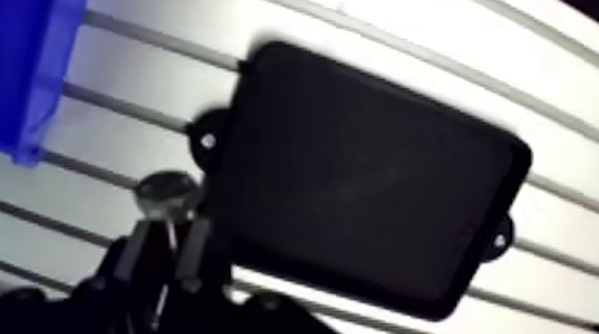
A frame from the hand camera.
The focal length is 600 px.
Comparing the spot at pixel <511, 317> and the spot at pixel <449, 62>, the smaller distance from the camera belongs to the spot at pixel <449, 62>.
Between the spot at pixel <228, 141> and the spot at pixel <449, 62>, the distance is 15.6 centimeters.
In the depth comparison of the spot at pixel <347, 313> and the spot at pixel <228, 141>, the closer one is the spot at pixel <228, 141>.
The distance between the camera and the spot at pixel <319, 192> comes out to 40.1 centimeters.
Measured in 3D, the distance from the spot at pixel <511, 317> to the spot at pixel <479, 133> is 16.8 centimeters.
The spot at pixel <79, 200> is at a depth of 39.3 centimeters.
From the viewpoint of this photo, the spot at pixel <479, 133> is 39.6 centimeters away.
